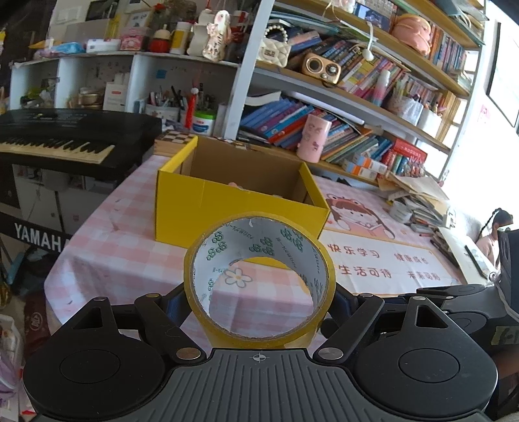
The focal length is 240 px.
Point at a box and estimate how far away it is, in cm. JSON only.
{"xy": [114, 101], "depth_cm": 72.4}
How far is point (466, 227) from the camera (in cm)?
110.9
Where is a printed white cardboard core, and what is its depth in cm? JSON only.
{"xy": [247, 238], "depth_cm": 13.7}
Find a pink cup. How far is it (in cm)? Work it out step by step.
Pixel: (316, 129)
Edge pixels: (302, 135), (325, 143)
Size in the image = √((325 - 302)² + (143 - 135)²) = 24 px
Real size ≈ 8.3 cm
Distance = focal length × real size / size in the image = 240 × 8.3 / 24 = 83.0 cm
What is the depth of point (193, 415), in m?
0.037
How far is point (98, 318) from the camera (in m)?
0.075
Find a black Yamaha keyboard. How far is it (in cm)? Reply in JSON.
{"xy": [85, 142], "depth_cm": 54.0}
